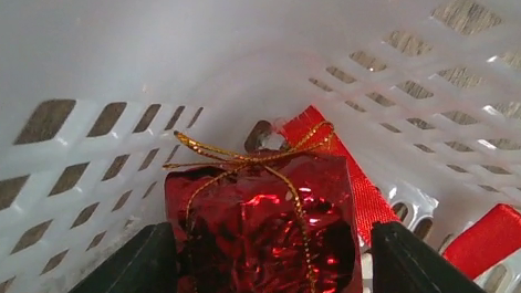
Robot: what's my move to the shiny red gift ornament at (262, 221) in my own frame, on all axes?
That's 0.2 cm left, 1.2 cm up and 0.5 cm back.

